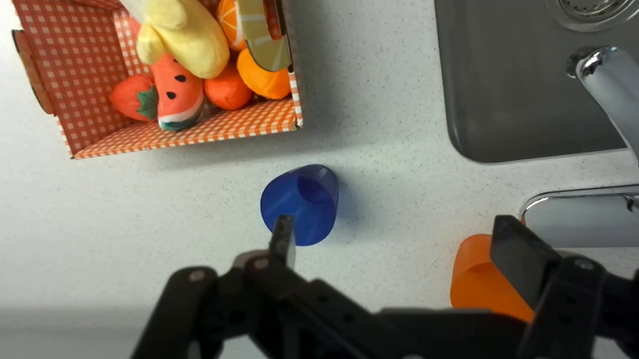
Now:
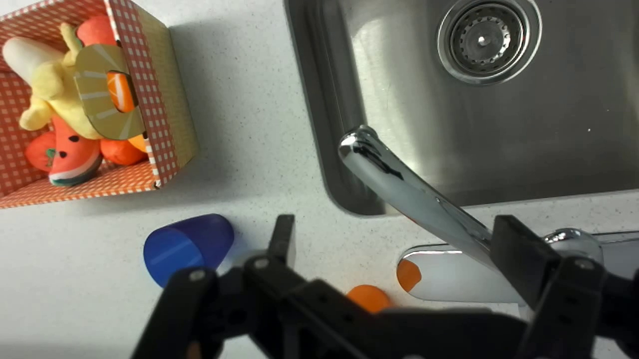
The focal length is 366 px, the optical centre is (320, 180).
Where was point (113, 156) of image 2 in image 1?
[224, 98]
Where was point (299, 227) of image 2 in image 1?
[414, 176]
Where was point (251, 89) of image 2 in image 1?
[376, 25]
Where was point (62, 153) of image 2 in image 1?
[169, 94]
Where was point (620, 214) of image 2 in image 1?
out of view
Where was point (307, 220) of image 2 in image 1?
[424, 169]
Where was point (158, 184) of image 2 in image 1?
[299, 124]
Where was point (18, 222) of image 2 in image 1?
[80, 179]
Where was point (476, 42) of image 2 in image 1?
out of view
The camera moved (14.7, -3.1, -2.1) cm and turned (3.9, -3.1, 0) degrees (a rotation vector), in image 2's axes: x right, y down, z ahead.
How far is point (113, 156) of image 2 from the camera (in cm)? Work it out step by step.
Match in image 1: (224, 98)
Lens distortion: small
Without the rotation = (224, 98) rotated by (-3.9, 3.1, 0) degrees = (246, 125)
Parallax in x = 246 - 113 = 133 px
Pixels from centre = 246 - 320 = -74 px
Depth = (focal length * move right - pixels from centre * move ahead) / parallax = (366 * 14.7 - (-74) * (-2.1)) / 133 = (5380.2 - 155.4) / 133 = 5224.8 / 133 = 39.3 cm
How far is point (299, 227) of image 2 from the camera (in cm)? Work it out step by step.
Match in image 1: (414, 176)
Lens distortion: small
Without the rotation = (414, 176) rotated by (-3.9, 3.1, 0) degrees = (436, 201)
Parallax in x = 436 - 299 = 137 px
Pixels from centre = 436 - 320 = 116 px
Depth = (focal length * move right - pixels from centre * move ahead) / parallax = (366 * 14.7 - 116 * (-2.1)) / 137 = (5380.2 - (-243.6)) / 137 = 5623.8 / 137 = 41.0 cm
